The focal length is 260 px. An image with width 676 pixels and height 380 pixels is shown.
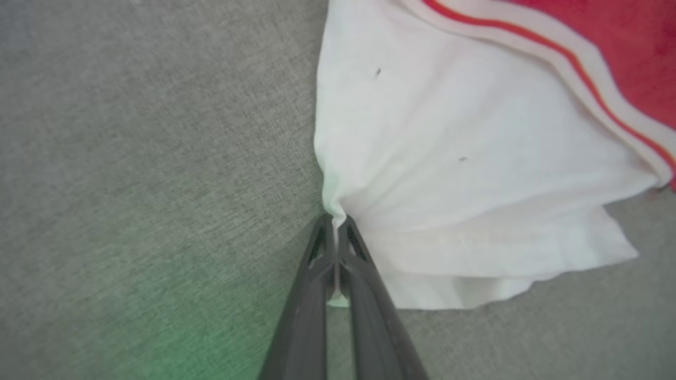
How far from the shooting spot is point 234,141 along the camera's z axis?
8.9 cm

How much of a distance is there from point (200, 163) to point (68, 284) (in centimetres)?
5.5

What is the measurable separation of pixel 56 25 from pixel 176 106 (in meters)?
0.05

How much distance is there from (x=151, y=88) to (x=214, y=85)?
0.066 ft

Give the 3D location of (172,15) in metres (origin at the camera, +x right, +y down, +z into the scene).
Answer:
(-0.056, -0.058, 0.087)

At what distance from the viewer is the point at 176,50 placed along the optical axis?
8.7 centimetres

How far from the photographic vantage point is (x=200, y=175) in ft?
0.28

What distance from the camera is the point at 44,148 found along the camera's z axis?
0.08 metres

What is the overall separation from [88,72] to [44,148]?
28 mm

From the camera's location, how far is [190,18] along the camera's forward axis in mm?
88

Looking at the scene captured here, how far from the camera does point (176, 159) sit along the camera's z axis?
3.34 inches

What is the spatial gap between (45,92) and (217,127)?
2.16 inches

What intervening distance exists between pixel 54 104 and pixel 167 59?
3.8cm

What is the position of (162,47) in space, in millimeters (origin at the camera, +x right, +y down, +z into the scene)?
(-59, -46, 86)

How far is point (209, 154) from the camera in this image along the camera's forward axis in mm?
87

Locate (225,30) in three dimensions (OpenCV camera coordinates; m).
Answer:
(-0.039, -0.054, 0.091)

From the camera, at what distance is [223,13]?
91mm

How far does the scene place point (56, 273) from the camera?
0.248 feet
